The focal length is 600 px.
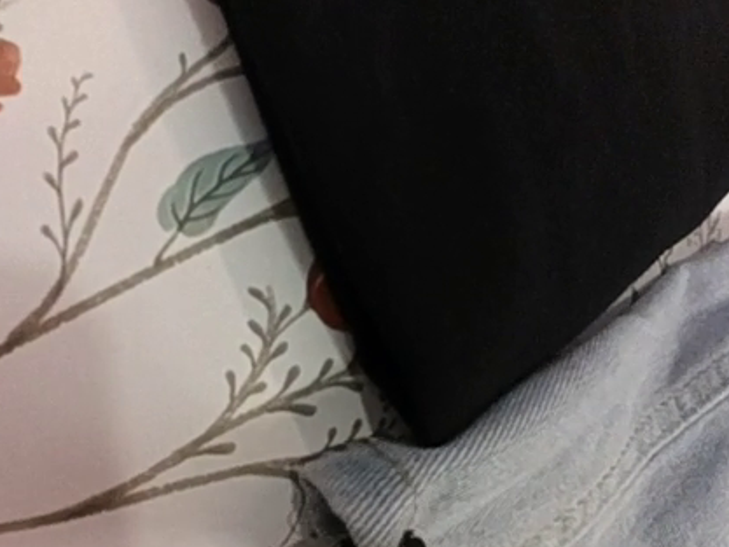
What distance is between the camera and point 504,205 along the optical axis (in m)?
0.114

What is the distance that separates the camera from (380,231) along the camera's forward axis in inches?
4.02

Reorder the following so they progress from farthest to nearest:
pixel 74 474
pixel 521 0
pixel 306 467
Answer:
pixel 521 0 → pixel 306 467 → pixel 74 474

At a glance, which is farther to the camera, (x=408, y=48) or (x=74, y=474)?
(x=408, y=48)

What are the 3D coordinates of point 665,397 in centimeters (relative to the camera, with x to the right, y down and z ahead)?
(8.8, 3.7, 15.7)

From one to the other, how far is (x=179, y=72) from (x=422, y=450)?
81 mm

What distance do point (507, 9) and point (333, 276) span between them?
7.2 centimetres

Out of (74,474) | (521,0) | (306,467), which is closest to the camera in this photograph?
(74,474)

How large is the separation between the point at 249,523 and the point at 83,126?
2.75 inches

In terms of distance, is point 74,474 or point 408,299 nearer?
point 74,474

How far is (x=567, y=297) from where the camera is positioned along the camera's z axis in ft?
0.407

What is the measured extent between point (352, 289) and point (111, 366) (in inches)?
1.70

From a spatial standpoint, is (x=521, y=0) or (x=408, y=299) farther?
(x=521, y=0)

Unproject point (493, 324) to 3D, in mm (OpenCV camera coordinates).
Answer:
(24, 10, 111)

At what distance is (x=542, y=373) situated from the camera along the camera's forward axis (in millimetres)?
127

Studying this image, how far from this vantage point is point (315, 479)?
0.098m

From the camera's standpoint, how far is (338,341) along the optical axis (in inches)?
4.20

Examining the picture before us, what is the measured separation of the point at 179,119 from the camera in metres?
0.095

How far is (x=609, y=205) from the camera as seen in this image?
0.436 feet

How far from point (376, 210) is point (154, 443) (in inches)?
2.10

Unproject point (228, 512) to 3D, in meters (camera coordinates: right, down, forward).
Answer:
(-0.022, 0.039, 0.091)

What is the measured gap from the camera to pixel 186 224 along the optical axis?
94 mm
